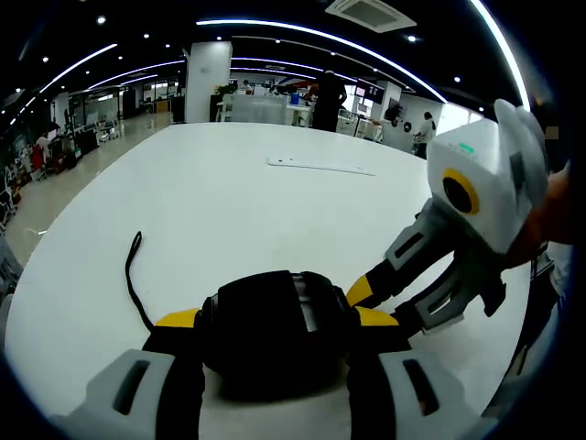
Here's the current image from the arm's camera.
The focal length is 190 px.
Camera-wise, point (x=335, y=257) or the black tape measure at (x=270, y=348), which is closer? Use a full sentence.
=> Of the two, point (x=335, y=257) and the black tape measure at (x=270, y=348), the one nearest the camera is the black tape measure at (x=270, y=348).
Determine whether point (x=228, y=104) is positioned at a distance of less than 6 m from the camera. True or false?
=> True
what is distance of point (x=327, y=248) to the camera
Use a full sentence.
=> The range from the camera to point (x=327, y=248) is 0.226 m.
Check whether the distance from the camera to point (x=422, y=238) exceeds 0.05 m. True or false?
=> True
